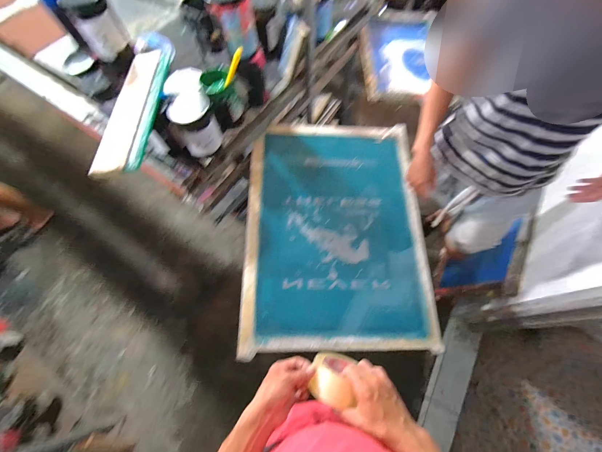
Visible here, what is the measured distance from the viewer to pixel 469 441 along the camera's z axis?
3.701 feet

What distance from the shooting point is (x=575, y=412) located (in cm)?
115.0

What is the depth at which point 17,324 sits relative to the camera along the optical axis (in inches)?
51.10

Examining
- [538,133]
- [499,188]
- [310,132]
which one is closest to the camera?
[538,133]

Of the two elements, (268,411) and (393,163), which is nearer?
(268,411)

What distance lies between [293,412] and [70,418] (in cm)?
112.5

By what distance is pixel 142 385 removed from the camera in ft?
4.086

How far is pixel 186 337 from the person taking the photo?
4.544 ft

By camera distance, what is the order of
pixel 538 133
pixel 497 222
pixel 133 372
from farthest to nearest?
pixel 133 372
pixel 497 222
pixel 538 133

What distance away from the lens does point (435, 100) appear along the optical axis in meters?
0.704

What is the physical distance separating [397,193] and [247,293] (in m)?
0.605

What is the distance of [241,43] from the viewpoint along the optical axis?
2.426 ft

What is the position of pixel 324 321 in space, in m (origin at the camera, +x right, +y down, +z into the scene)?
(0.068, 0.284, 0.780)

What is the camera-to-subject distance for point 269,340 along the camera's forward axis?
75.8cm

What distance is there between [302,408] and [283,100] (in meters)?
0.975

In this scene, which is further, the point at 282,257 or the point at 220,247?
the point at 220,247

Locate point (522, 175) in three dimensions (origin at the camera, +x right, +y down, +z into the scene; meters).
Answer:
(0.567, -0.129, 0.674)

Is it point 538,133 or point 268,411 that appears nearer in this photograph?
point 268,411

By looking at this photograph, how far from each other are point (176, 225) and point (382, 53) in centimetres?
145.3

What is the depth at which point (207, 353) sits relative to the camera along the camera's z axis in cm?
133.9

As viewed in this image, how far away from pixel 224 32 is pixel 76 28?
1.424ft

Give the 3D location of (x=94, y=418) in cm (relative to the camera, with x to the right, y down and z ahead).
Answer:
(-87.1, 81.0, 111.0)

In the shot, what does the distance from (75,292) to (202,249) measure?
2.335 ft
